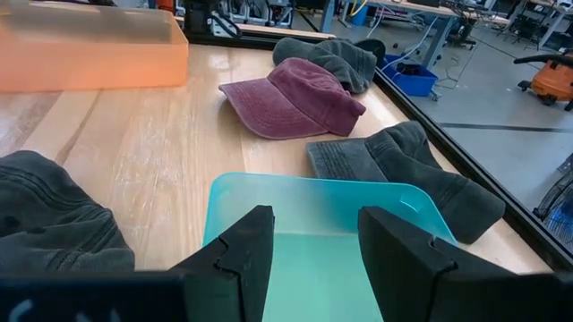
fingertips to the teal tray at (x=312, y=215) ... 6.3 in
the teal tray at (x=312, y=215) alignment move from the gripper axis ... 0.5 in right and 3.3 in down
